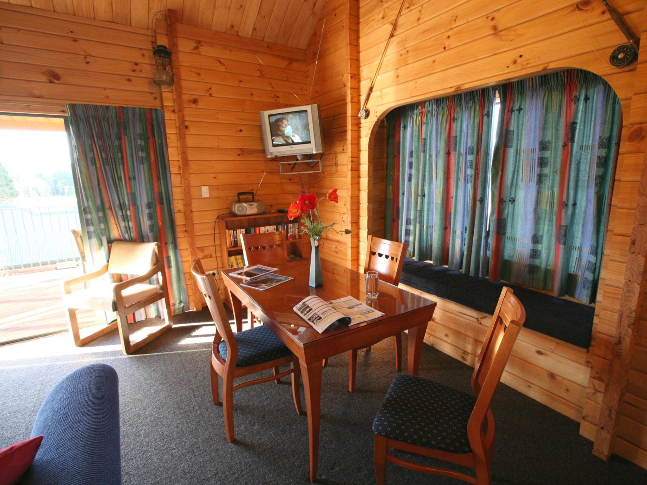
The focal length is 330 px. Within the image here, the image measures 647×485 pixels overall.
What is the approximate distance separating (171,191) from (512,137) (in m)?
3.07

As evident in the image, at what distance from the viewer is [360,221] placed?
3367 millimetres

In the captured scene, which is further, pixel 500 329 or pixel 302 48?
pixel 302 48

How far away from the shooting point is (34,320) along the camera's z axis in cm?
331

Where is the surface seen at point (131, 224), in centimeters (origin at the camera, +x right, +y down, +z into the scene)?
(-188, -17, 322)

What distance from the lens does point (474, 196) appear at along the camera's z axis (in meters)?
2.62

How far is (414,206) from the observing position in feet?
10.3

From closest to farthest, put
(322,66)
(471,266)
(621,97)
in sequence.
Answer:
(621,97) → (471,266) → (322,66)

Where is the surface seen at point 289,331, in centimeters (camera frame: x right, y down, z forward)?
(-15, 40, 149)

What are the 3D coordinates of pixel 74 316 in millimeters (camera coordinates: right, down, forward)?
(-2169, 641, 2861)

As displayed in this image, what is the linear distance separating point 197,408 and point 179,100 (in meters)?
2.78

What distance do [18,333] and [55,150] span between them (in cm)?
176

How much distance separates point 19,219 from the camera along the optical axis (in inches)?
159

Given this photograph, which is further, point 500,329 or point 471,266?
point 471,266

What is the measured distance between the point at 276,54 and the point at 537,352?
3.75 m

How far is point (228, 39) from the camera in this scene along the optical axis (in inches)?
133

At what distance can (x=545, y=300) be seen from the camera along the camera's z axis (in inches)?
83.8

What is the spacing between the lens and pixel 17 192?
3.34 meters

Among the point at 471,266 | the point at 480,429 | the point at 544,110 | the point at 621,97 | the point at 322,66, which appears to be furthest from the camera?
the point at 322,66

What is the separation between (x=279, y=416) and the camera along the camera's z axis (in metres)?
1.98

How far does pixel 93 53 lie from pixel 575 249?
4.10m

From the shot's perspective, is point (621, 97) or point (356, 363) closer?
point (621, 97)

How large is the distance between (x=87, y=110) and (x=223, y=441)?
295 centimetres
